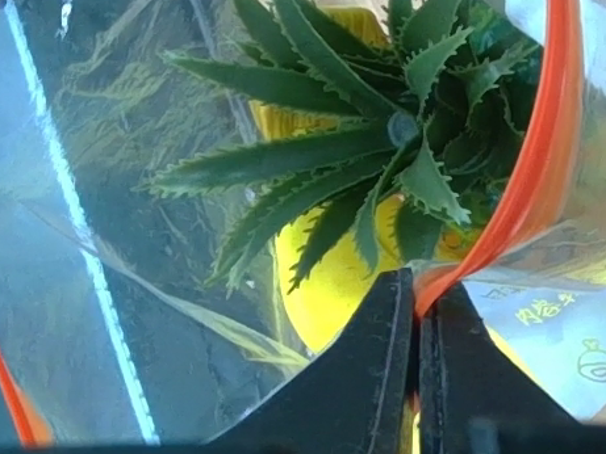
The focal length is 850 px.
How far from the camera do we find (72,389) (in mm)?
519

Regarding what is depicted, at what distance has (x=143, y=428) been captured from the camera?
493 millimetres

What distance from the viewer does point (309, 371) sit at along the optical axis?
0.334 ft

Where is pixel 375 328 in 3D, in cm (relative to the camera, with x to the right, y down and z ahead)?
(1.0, 1.4, 11.7)

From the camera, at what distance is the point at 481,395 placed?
9.1 cm

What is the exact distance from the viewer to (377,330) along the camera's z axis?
115 millimetres

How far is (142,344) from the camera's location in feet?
1.610

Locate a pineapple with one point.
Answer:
(384, 122)

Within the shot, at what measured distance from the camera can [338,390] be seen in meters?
0.095

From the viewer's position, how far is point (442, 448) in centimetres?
7.7
